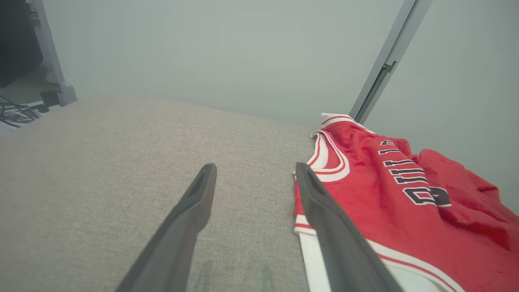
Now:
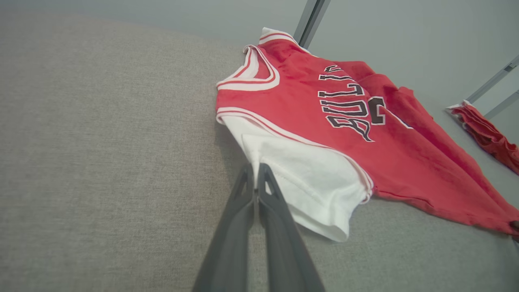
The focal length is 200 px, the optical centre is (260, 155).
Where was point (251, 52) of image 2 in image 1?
[320, 137]
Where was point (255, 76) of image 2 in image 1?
[327, 164]
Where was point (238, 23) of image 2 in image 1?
[298, 103]
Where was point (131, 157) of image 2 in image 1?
[227, 250]
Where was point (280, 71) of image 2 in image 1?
[348, 157]
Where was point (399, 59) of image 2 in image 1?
[464, 134]
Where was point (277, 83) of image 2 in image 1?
[348, 172]
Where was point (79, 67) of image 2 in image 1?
[185, 154]
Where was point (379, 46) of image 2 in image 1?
[440, 121]
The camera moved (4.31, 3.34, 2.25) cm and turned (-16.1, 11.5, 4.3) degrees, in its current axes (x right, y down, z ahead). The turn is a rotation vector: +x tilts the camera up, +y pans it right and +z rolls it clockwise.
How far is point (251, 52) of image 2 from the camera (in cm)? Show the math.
In image 1: (320, 137)
Lens distortion: small
Without the rotation = (320, 137) rotated by (16.1, -11.5, -4.3) degrees = (277, 76)
Shift in x = 277 - 251 = 26 px
Pixels from centre = 277 - 260 = 17 px
Depth = (focal length * move right - pixels from centre * move ahead) / shift = (200 * 4.31 - 17 * 2.25) / 26 = (862 - 38.25) / 26 = 823.75 / 26 = 31.7 cm
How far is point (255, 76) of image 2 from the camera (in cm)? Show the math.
In image 1: (327, 164)
Lens distortion: small
Without the rotation = (327, 164) rotated by (16.1, -11.5, -4.3) degrees = (284, 104)
Shift in x = 284 - 255 = 29 px
Pixels from centre = 284 - 260 = 24 px
Depth = (focal length * move right - pixels from centre * move ahead) / shift = (200 * 4.31 - 24 * 2.25) / 29 = (862 - 54) / 29 = 808 / 29 = 27.9 cm
